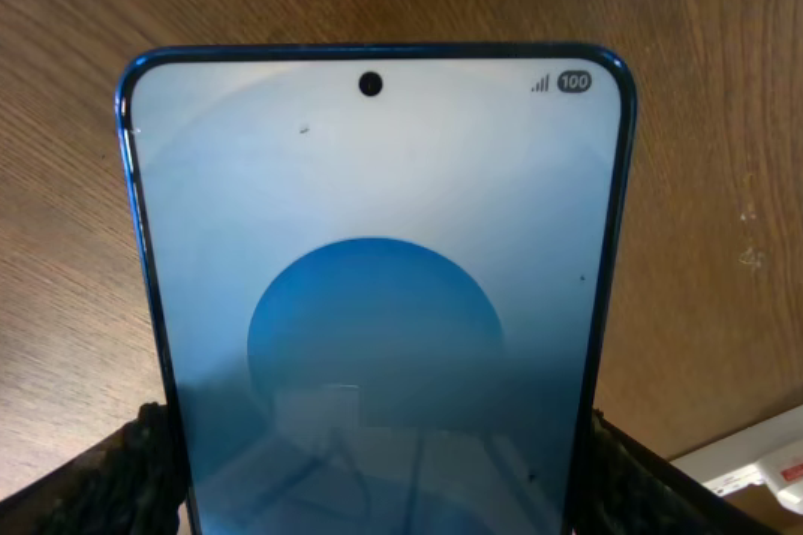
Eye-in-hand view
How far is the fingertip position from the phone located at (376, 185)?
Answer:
52 mm
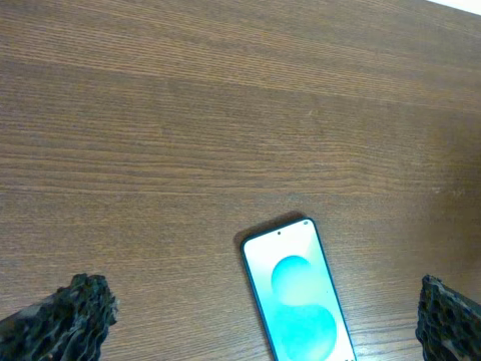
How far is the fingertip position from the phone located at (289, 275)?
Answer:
209 mm
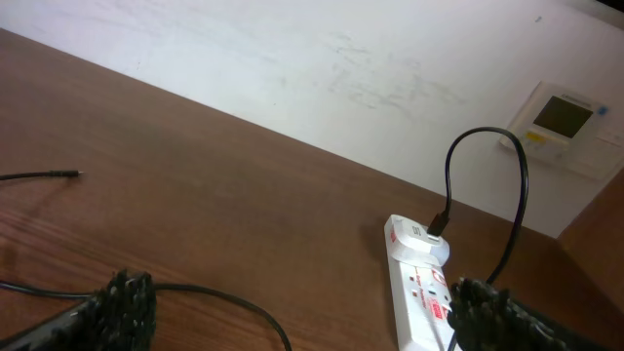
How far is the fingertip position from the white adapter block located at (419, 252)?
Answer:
298 mm
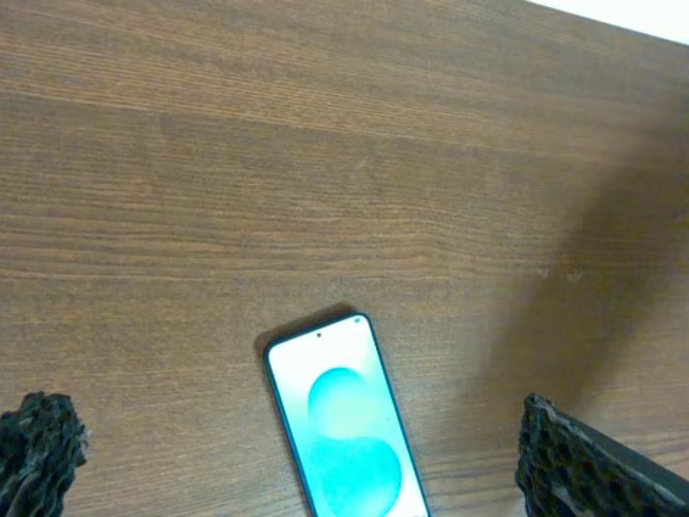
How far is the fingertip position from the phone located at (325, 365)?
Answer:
206 mm
